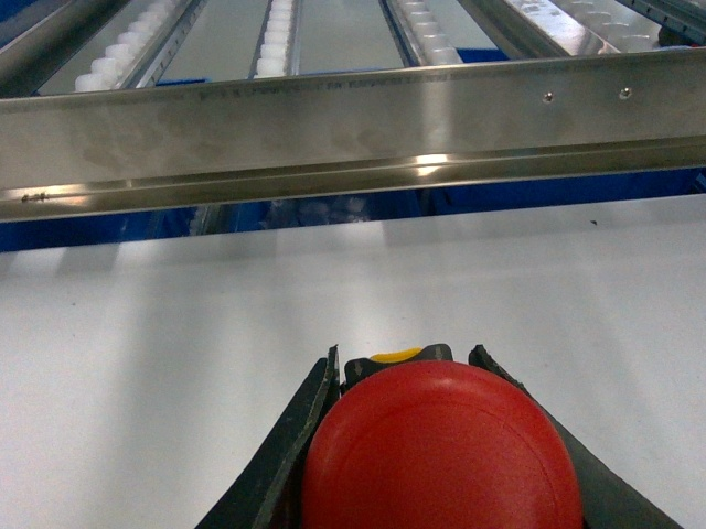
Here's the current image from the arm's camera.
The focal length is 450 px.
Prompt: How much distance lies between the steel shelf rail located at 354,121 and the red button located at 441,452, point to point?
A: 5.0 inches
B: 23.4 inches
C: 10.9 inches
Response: C

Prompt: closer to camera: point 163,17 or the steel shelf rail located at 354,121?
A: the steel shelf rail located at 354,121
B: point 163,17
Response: A

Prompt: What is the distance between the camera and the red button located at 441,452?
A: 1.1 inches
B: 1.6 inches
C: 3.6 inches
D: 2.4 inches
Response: D

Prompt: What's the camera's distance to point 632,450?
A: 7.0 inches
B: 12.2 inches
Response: B

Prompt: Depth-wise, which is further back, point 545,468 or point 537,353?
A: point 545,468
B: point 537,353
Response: B

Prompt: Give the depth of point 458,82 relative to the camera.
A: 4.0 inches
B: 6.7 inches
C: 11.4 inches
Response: C

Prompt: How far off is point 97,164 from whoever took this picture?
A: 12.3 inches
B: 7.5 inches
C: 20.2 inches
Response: A

